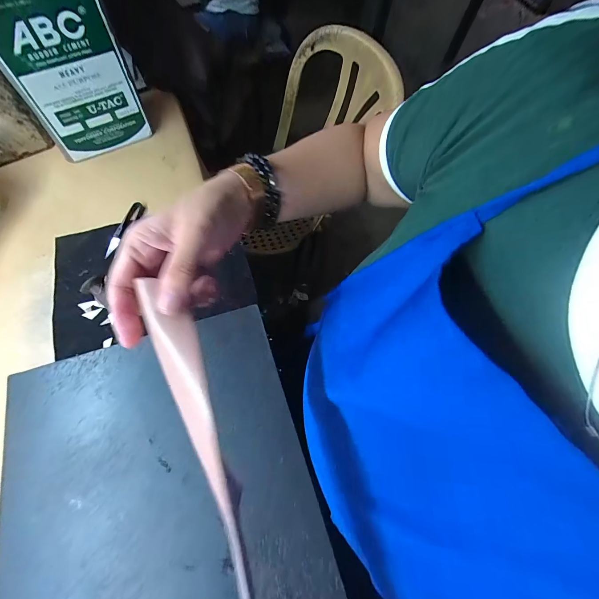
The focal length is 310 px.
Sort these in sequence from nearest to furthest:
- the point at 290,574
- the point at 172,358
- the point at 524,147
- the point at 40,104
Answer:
the point at 524,147, the point at 172,358, the point at 290,574, the point at 40,104

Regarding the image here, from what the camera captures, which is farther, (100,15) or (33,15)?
(100,15)

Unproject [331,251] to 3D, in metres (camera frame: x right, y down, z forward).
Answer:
(0.125, -0.203, 1.266)

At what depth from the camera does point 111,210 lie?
1.505ft

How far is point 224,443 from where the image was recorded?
336mm

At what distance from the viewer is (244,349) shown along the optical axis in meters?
0.38

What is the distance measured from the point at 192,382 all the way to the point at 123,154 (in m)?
0.51

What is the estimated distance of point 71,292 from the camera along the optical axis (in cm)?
40.5

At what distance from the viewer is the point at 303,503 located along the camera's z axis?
0.33 metres

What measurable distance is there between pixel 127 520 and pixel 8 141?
57.7 cm

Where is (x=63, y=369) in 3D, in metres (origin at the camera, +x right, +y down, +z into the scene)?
(-0.275, 0.079, 0.350)

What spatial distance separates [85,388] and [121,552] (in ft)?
0.53

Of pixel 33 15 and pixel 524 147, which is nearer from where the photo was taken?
pixel 524 147

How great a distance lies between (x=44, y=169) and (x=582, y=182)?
0.67m

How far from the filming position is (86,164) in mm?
484

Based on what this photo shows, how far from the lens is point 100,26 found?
36.8cm

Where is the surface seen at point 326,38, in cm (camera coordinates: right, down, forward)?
(6.5, -64.5, 71.2)

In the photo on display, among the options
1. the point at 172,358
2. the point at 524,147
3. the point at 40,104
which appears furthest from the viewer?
the point at 40,104

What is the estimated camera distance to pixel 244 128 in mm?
1301

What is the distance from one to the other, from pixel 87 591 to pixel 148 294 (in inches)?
11.34

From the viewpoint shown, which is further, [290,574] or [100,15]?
[100,15]

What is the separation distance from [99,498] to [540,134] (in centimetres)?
45.3

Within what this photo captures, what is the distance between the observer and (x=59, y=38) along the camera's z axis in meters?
0.35
